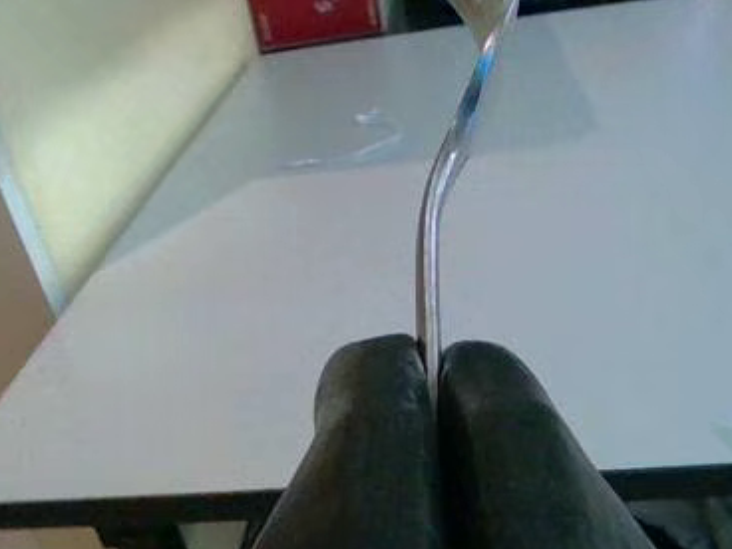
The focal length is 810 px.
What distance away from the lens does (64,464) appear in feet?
1.045

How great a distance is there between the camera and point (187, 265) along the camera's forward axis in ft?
1.470

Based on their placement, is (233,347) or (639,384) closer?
(639,384)

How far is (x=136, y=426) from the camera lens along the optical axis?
1.086 feet

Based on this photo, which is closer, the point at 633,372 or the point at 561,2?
the point at 633,372

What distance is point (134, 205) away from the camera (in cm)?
55.8

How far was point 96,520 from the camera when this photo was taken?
29.9 cm

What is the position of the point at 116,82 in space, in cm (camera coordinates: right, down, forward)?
(-16.9, -13.0, 55.2)

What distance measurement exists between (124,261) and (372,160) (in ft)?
0.571

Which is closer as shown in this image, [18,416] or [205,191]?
[18,416]

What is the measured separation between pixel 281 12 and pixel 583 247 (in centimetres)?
57.7

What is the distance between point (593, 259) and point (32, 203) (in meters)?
0.289

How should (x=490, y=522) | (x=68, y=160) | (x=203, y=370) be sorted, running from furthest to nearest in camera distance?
(x=68, y=160) → (x=203, y=370) → (x=490, y=522)

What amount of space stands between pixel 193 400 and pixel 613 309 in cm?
18.1

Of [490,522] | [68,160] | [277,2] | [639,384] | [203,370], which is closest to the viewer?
[490,522]

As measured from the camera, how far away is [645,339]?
12.58 inches

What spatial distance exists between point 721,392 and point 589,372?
0.153 ft

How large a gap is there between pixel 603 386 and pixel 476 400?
23.7 centimetres

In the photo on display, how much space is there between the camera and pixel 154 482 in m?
0.299

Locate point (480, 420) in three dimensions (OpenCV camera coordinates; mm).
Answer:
(11, 14, 75)

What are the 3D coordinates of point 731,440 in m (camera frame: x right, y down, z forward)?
(0.120, 0.055, 0.265)

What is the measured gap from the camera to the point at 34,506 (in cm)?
30.1

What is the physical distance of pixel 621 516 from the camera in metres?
0.066
